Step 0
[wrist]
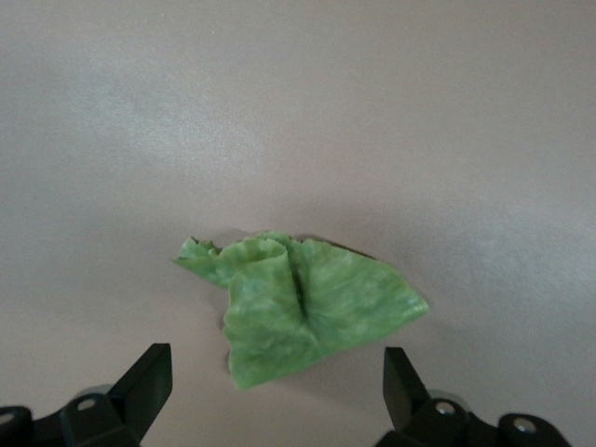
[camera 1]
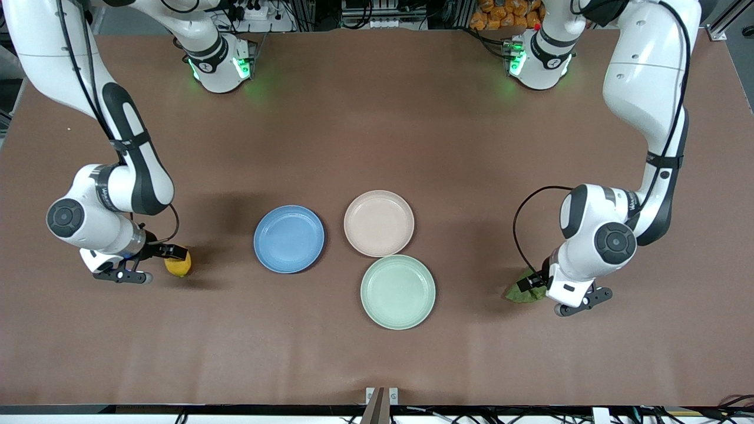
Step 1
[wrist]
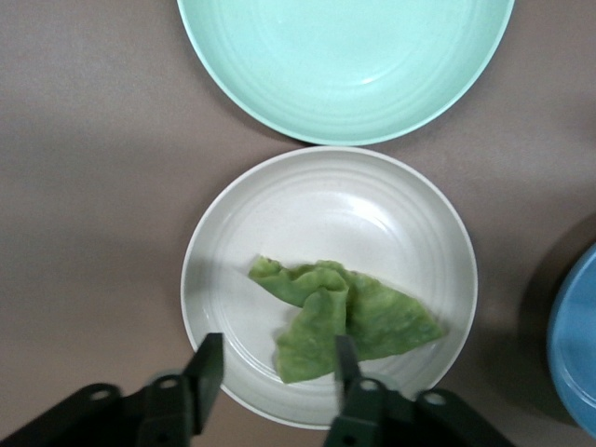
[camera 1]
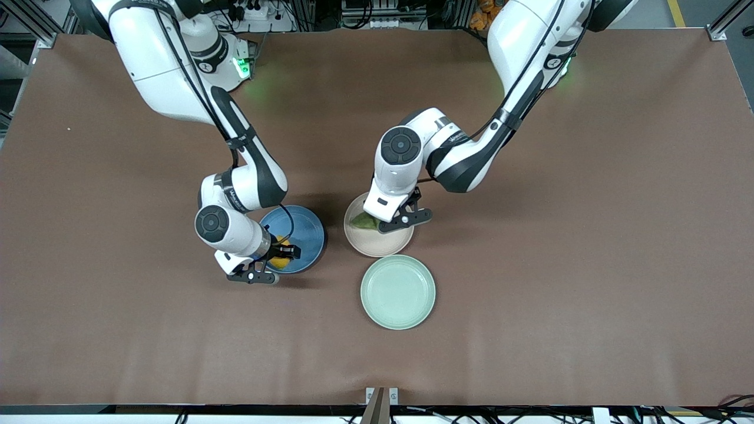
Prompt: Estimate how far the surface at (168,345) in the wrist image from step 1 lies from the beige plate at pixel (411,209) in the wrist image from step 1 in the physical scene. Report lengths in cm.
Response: About 20.1cm

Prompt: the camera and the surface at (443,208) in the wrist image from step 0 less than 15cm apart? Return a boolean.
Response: False

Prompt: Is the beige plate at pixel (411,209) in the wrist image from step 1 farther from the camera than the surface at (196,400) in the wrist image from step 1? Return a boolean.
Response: True

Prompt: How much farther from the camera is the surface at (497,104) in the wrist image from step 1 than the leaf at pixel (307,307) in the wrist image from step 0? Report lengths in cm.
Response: 3.4cm

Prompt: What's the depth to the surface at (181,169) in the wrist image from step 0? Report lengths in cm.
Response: About 20.8cm

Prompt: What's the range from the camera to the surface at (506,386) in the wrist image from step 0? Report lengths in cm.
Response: About 22.1cm

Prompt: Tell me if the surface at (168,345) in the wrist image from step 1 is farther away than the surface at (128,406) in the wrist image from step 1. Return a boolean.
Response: True

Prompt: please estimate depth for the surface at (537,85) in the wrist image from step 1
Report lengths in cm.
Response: About 24.1cm

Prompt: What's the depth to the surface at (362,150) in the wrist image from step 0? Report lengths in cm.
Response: About 20.5cm

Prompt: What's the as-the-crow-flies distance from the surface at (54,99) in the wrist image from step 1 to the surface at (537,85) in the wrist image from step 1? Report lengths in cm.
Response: About 32.3cm

